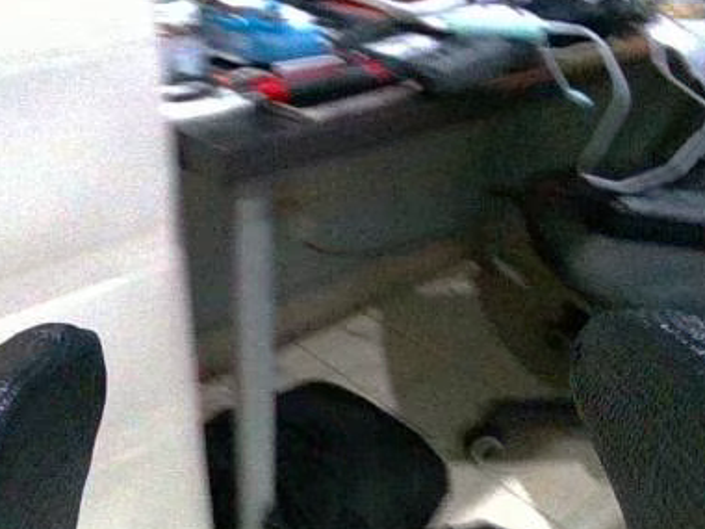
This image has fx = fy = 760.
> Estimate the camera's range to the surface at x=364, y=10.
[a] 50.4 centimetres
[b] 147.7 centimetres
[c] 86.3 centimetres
c
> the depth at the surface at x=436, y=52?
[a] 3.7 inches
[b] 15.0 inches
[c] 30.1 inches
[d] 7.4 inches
c
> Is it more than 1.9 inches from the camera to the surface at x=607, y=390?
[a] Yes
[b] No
a
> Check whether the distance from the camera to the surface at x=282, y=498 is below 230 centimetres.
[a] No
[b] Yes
b
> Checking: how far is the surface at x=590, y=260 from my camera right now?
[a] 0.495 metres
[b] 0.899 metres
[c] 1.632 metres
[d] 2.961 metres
b
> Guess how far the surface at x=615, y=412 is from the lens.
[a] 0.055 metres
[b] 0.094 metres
b
